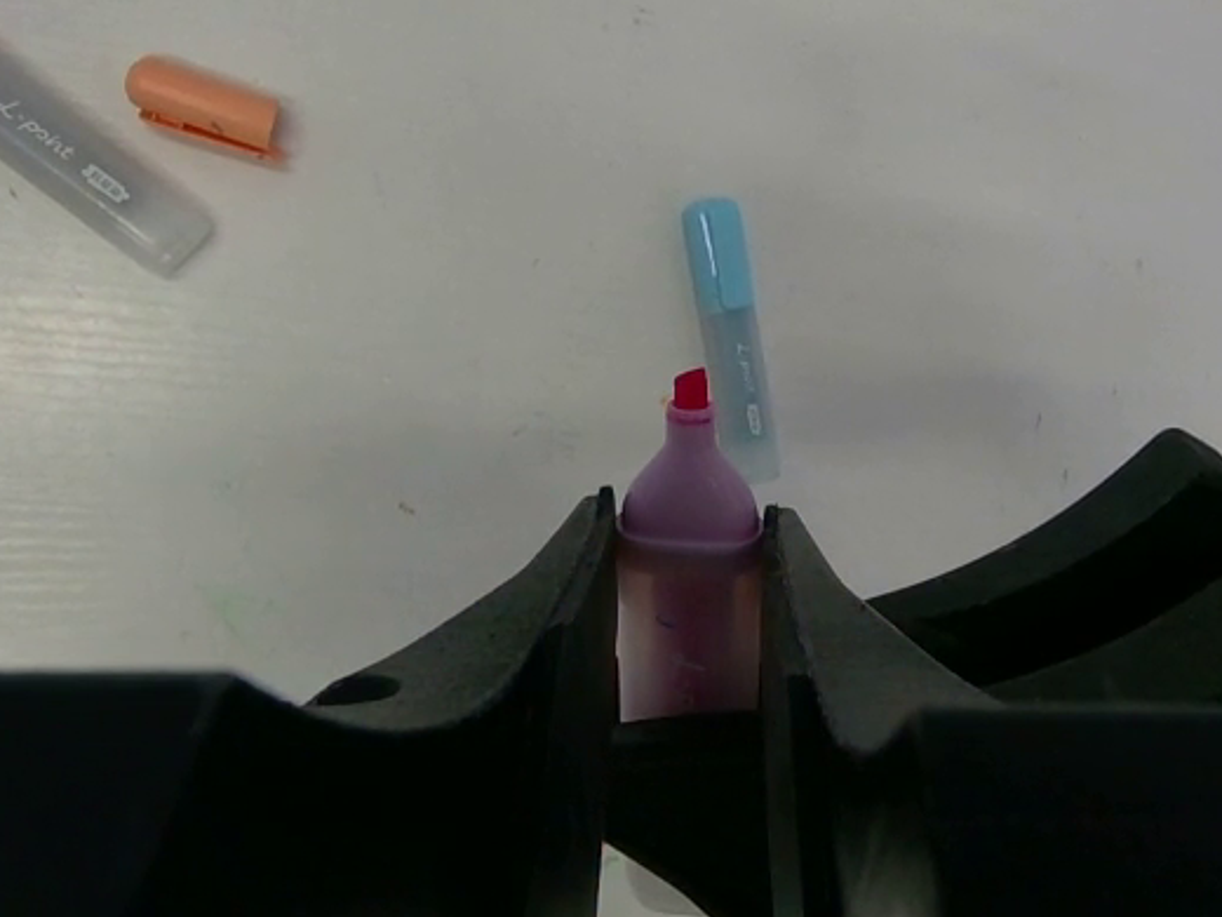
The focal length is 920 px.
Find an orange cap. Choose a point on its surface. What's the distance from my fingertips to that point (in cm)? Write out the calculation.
Where the fingertips would meet: at (698, 524), depth ≈ 14.9 cm
Orange cap: at (186, 102), depth ≈ 27.4 cm
Ahead = object depth - fingertip depth = 27.4 - 14.9 = 12.5 cm
Right of the fingertips ≈ -15.9 cm
Down from the fingertips ≈ -11.2 cm
Distance = √(ahead² + right² + down²) = √(12.5² + (-15.9)² + (-11.2)²) = 23.1 cm
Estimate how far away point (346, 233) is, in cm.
31.4
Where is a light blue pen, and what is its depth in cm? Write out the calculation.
Pixel: (715, 219)
Edges: (708, 201), (756, 484)
Apparent span = √((756 - 708)² + (484 - 201)²) = 287 px
Real span ≈ 11.7 cm
Depth = focal length × real span / apparent span = 920 × 11.7 / 287 = 37.5 cm
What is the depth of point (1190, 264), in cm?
54.1
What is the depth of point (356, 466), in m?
0.317
